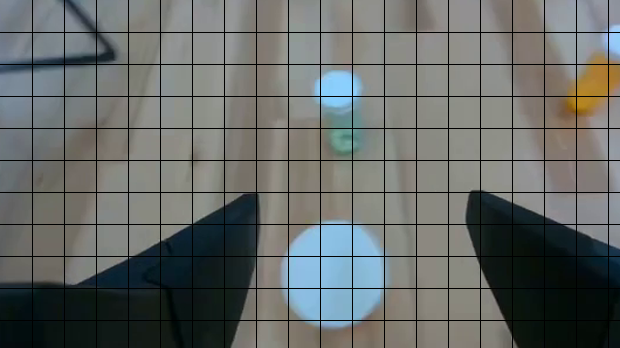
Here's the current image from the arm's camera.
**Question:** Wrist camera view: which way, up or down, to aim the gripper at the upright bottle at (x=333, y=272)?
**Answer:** down

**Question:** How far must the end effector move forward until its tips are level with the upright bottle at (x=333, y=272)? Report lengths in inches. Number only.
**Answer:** 1.6

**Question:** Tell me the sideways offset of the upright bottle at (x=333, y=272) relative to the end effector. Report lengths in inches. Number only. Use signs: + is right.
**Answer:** -0.3

